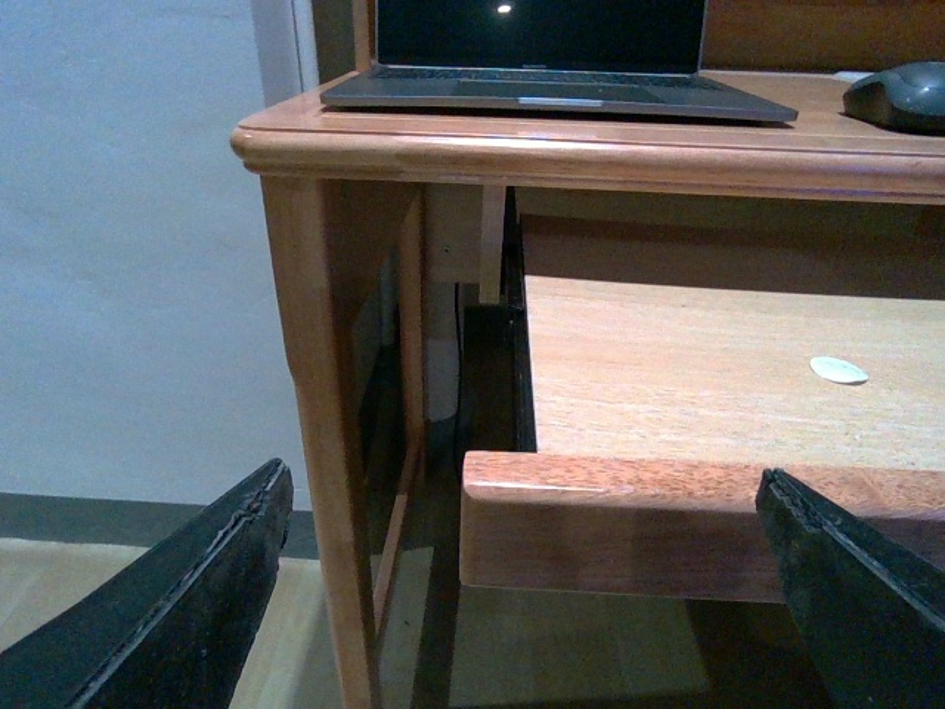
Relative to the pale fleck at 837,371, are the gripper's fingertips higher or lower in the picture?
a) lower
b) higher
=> a
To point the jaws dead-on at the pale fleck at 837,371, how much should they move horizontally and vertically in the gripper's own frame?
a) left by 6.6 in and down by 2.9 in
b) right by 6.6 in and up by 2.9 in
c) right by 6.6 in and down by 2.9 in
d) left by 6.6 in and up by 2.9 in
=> c
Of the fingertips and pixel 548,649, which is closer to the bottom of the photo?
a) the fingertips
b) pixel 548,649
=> b
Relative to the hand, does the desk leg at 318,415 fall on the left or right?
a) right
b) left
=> b
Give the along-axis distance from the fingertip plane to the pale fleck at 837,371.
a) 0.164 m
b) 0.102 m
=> a
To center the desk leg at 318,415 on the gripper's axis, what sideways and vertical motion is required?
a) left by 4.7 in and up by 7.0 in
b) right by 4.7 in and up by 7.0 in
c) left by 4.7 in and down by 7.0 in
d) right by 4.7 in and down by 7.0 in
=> c
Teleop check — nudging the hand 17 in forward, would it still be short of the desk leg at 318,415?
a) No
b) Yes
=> a
